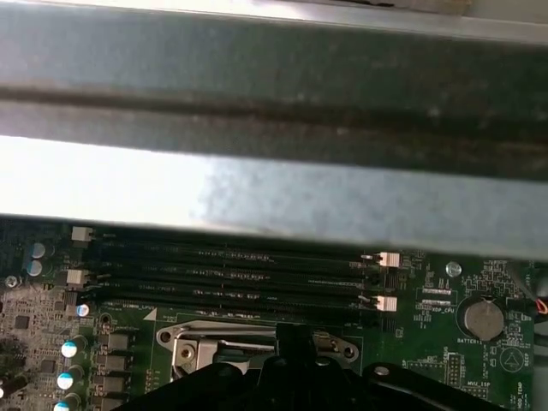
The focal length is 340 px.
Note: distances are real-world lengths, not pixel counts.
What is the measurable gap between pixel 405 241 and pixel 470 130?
11 mm

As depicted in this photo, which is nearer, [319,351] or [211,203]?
[211,203]

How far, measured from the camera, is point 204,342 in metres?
0.17

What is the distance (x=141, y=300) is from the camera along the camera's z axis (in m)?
0.17

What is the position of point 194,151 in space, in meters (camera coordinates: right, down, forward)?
(-0.007, -0.005, 0.029)

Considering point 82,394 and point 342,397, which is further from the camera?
point 82,394

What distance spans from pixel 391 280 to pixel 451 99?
0.515 ft

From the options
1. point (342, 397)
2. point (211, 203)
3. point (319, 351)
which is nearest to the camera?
point (211, 203)

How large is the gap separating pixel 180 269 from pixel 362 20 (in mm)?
188

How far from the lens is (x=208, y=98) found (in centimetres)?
2.9

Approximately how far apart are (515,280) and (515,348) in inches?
1.39

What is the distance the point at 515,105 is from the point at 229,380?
0.318 feet

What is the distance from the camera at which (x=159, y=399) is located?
86 millimetres

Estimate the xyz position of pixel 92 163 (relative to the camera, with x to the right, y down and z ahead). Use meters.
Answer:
(-0.016, -0.004, 0.029)

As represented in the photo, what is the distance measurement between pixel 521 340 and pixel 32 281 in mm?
257

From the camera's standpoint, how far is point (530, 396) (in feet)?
0.57

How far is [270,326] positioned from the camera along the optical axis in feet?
0.57

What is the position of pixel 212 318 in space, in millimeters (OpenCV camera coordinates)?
(-30, 56, 174)

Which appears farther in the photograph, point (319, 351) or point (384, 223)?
point (319, 351)

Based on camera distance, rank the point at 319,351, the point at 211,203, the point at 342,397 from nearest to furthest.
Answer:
the point at 211,203
the point at 342,397
the point at 319,351

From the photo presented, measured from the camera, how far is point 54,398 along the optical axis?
0.17 meters

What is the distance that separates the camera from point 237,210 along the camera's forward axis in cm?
2.9

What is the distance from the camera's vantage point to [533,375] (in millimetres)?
174
